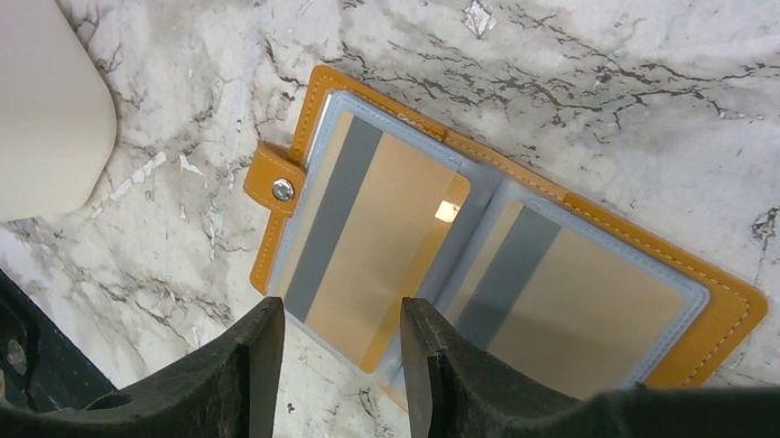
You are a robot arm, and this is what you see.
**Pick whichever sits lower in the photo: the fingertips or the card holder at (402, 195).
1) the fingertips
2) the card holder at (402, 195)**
1

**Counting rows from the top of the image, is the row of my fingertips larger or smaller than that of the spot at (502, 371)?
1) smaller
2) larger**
1

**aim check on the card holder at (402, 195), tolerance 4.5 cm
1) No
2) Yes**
2

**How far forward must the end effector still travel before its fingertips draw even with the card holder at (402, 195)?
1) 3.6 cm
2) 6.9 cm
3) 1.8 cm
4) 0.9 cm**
1

